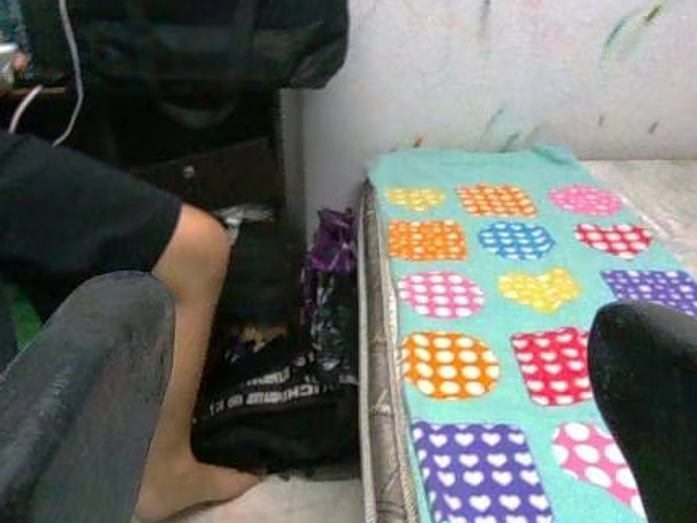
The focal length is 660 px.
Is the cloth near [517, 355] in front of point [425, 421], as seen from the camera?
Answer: no
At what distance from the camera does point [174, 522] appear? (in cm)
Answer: ~105.7 centimetres
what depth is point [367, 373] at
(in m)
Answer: ~0.844 metres
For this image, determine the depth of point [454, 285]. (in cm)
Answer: ~93.6 centimetres
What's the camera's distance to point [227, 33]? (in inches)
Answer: ~38.9 inches
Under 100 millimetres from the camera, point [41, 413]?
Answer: yes
